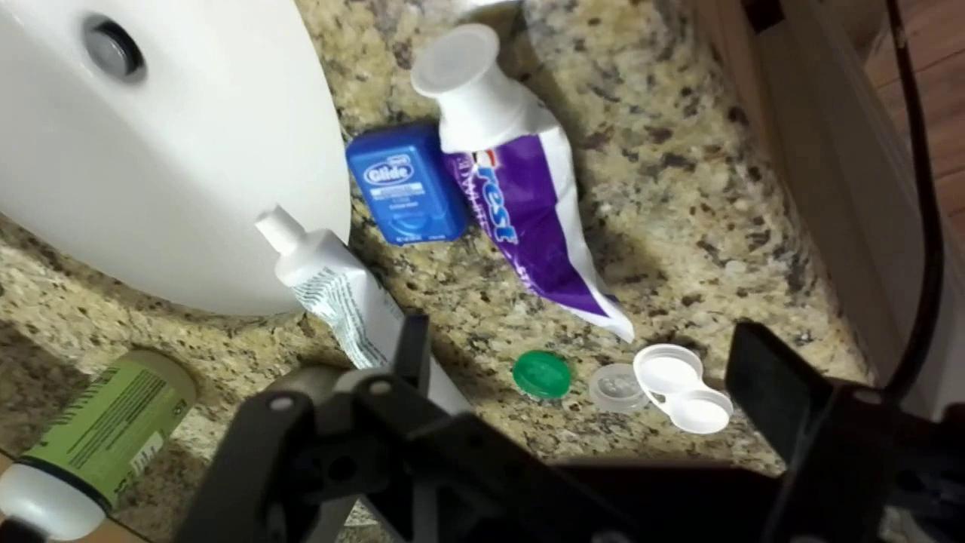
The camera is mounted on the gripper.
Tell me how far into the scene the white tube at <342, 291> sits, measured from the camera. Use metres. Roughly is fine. 0.27 m
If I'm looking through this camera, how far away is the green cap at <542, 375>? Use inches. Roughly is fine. 12 in
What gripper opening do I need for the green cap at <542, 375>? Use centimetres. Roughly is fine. 3 cm
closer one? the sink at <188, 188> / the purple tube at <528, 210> The purple tube
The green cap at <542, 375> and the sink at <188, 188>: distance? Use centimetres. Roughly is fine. 23 cm
